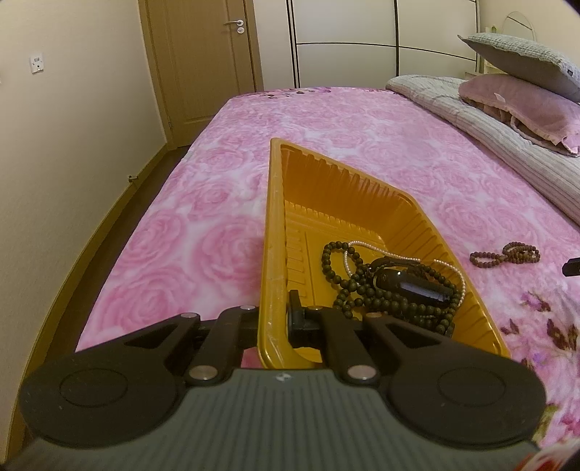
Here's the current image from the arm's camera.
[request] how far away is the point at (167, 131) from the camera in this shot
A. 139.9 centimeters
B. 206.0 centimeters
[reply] B. 206.0 centimeters
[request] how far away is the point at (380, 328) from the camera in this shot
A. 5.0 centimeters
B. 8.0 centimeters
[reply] B. 8.0 centimeters
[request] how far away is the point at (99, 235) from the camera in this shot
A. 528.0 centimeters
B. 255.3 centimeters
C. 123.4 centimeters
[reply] C. 123.4 centimeters
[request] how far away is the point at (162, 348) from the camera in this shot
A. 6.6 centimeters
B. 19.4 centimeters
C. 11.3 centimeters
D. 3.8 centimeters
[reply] A. 6.6 centimeters
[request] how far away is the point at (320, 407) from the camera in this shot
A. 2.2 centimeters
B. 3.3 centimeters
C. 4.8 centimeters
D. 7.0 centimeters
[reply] C. 4.8 centimeters
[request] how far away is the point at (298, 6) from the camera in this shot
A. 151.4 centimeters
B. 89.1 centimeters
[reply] A. 151.4 centimeters
